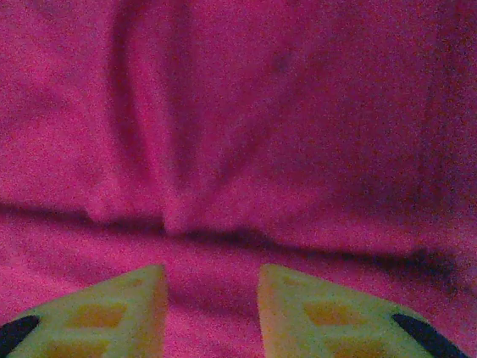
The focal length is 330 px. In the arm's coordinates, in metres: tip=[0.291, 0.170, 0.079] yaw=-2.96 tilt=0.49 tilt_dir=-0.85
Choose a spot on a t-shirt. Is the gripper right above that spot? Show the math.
T-shirt: at (206, 103)
Spot straight below the gripper: (247, 227)
Error right in the picture ~ -0.018 m
Error up in the picture ~ 0.057 m
Picture right, in the arm's axes = (cos(yaw), sin(yaw)) = (cos(-2.96), sin(-2.96)) = (-0.984, -0.181)
Picture up, in the arm's axes = (-sin(yaw), cos(yaw)) = (0.181, -0.984)
Move = error right * picture right + error up * picture up = -0.018 * (-0.984, -0.181) + 0.057 * (0.181, -0.984) = (0.028, -0.053) m
Target = tip + move = (0.291, 0.170) + (0.028, -0.053) = (0.319, 0.117) m
Distance to move = sqrt(0.028**2 + (-0.053)**2) = 0.060 m
Lined up (within 0.02 m)? 0.060 >= 0.02, so no
